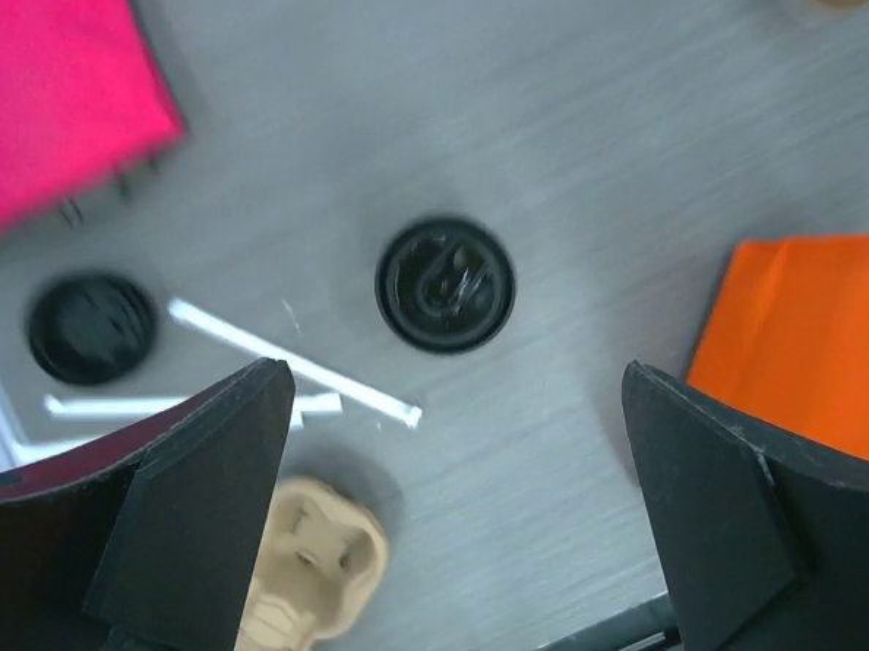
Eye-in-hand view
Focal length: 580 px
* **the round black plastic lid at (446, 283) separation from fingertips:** 20cm
